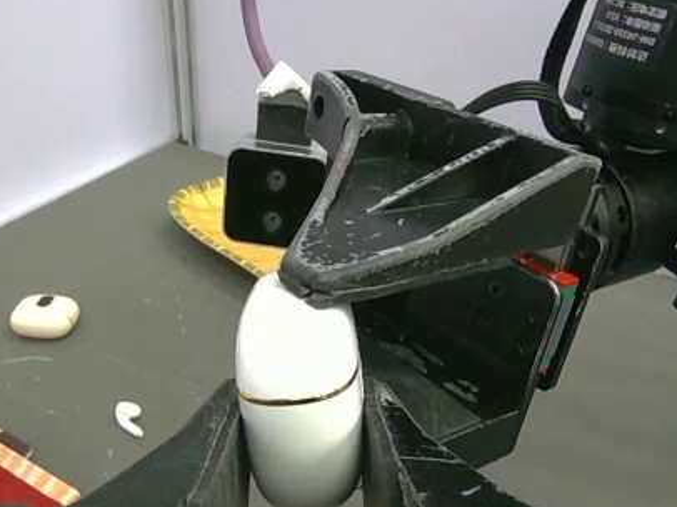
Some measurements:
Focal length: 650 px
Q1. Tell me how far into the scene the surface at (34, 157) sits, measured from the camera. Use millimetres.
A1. Approx. 754 millimetres.

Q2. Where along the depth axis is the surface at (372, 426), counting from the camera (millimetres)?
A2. Approx. 115 millimetres.

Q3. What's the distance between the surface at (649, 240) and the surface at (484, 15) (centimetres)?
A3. Approx. 53.8 centimetres.

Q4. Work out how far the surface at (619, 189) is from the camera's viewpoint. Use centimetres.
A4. Approx. 23.1 centimetres.

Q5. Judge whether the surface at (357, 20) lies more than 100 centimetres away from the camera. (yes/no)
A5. No.

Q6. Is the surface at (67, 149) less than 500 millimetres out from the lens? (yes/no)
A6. No.

